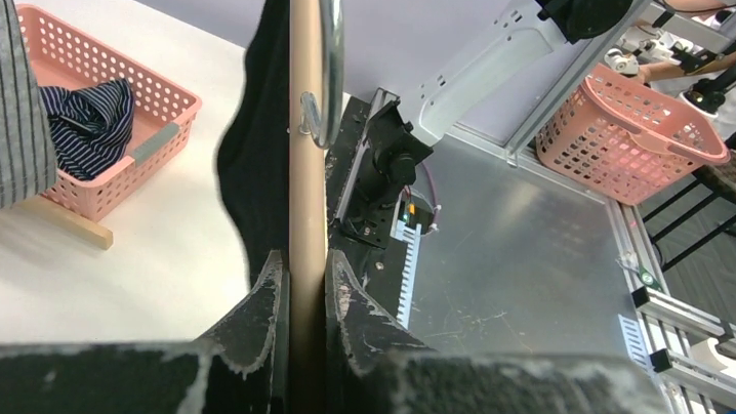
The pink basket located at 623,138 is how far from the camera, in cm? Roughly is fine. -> 79cm
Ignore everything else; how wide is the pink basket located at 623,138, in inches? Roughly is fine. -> 10in
